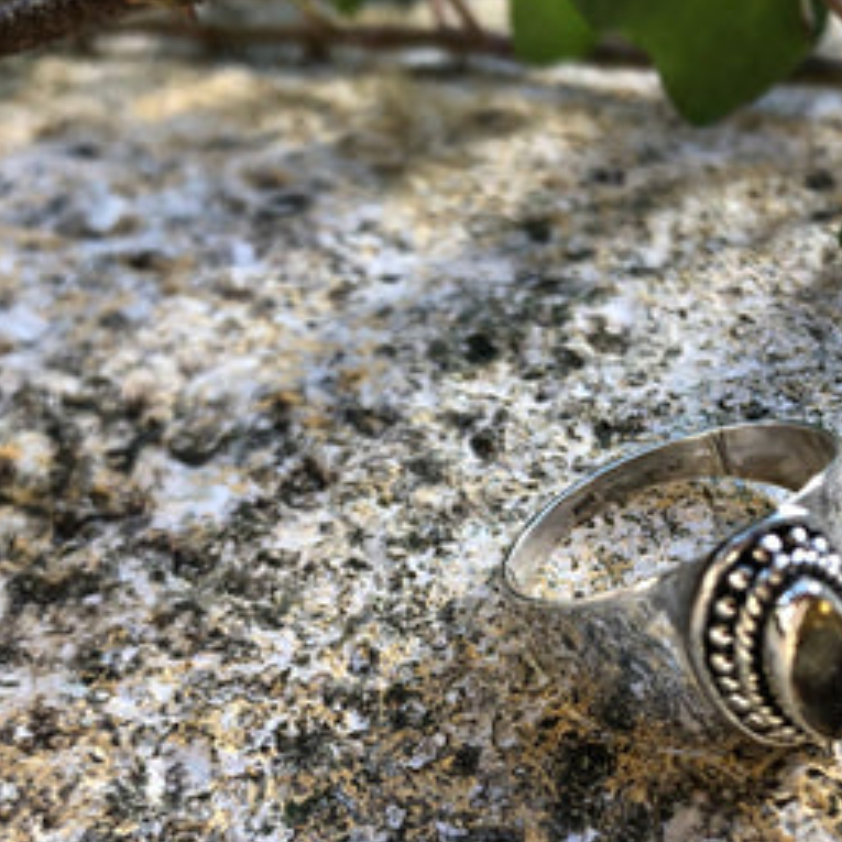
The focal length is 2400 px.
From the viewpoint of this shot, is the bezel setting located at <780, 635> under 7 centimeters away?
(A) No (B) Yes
A
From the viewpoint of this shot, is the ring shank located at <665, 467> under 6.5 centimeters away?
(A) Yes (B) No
B
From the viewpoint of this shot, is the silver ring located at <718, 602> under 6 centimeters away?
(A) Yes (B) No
B
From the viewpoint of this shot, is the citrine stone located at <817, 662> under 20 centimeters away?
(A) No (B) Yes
B
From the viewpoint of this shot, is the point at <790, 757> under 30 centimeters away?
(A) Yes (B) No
A
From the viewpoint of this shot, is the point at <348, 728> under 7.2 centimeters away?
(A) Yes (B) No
B
